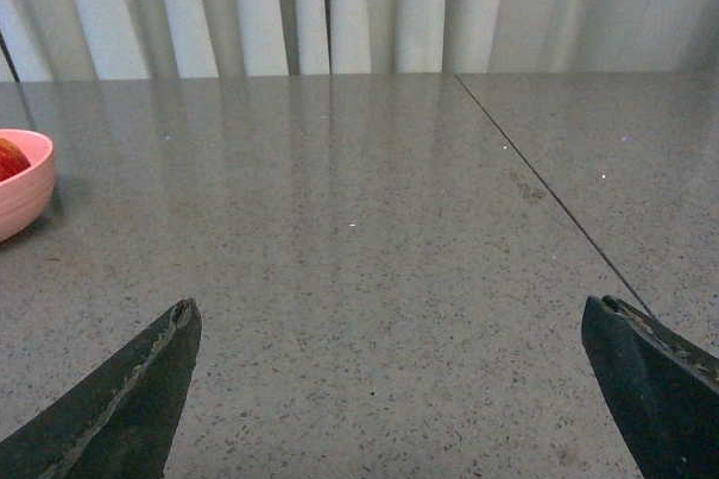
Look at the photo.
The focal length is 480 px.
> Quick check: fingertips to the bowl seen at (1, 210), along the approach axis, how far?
approximately 18.0 centimeters
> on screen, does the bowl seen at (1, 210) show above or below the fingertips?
above
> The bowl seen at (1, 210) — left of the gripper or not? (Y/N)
Y
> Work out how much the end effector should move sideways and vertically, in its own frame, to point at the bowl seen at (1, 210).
22.4 centimeters left; 8.5 centimeters down
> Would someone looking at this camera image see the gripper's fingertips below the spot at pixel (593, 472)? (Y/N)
N
